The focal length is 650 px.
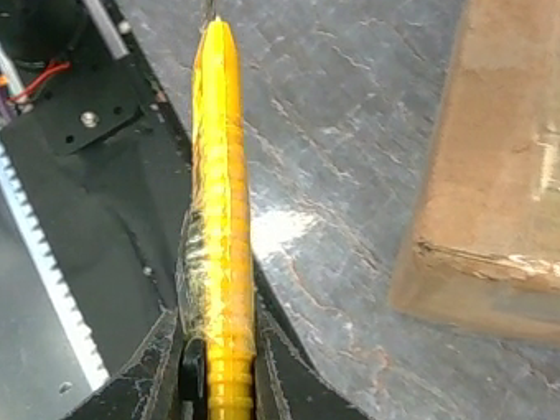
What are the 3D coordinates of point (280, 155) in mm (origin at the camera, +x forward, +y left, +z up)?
(440, 0, 36)

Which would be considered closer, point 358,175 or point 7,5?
point 7,5

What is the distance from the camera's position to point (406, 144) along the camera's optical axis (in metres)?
0.43

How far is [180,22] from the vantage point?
474 millimetres

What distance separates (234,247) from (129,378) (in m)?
0.03

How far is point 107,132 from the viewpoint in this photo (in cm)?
45.0

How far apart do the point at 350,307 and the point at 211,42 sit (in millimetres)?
302

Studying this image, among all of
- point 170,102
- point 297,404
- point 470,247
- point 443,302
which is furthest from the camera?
point 170,102

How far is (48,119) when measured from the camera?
17.97 inches

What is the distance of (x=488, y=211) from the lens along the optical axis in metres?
0.20

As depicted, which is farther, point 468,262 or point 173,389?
point 468,262

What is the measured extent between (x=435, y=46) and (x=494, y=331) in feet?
0.64

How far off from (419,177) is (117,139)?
0.21 m

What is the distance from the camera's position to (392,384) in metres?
0.40

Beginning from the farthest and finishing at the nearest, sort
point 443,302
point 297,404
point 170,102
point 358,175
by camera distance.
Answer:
point 170,102
point 358,175
point 443,302
point 297,404

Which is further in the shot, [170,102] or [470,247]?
[170,102]

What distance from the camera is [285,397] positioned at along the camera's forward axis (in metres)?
0.09

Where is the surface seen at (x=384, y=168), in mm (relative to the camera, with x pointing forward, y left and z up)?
(429, -67, 26)

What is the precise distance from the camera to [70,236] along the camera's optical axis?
44.1 centimetres

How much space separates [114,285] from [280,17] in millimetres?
222

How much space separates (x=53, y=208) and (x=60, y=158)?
3.6 centimetres

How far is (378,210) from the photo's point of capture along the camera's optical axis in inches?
16.65

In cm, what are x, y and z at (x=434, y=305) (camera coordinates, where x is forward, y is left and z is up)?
(30.8, -7.2, -4.5)
